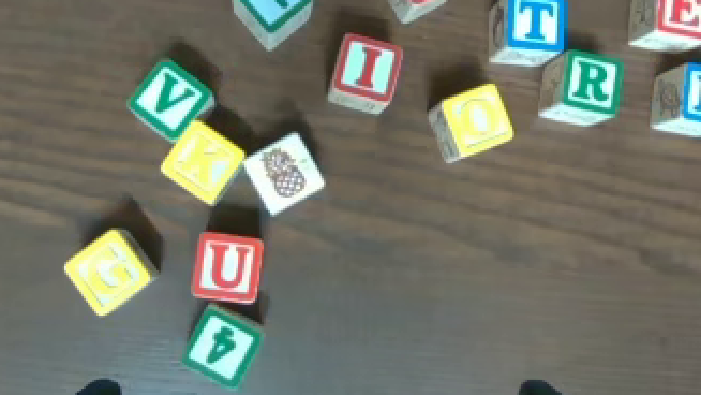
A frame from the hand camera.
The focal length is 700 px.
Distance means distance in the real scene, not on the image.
The direct distance between the spot at pixel [290, 383] and the spot at pixel [498, 230] works out to 13.5 centimeters.
The depth at the spot at pixel [290, 383] is 35.8 centimeters.
The depth at the spot at pixel [185, 381] is 35.1 centimeters.
Measured from the camera, the spot at pixel [67, 3] is 35.4 centimeters away.
The actual distance between the spot at pixel [185, 381] and the spot at pixel [554, 278] is close to 20.0 centimeters.
The spot at pixel [498, 230] is at a depth of 37.7 centimeters.
